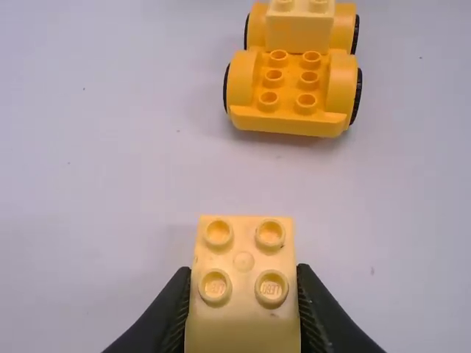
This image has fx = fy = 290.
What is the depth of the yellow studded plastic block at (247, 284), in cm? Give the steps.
Physical size ≈ 3.1 cm
Opposite edges: (190, 284), (296, 284)
Apparent size = 296 - 190 = 106 px
Depth = focal length · physical size / apparent size = 290 · 3.1 / 106 = 8.5 cm
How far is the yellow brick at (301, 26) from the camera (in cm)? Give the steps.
Physical size ≈ 3.1 cm
Opposite edges: (266, 26), (332, 26)
Apparent size = 332 - 266 = 66 px
Depth = focal length · physical size / apparent size = 290 · 3.1 / 66 = 13.6 cm
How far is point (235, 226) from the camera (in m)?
0.093
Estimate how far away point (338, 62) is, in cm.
12.2
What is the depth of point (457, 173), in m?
0.125
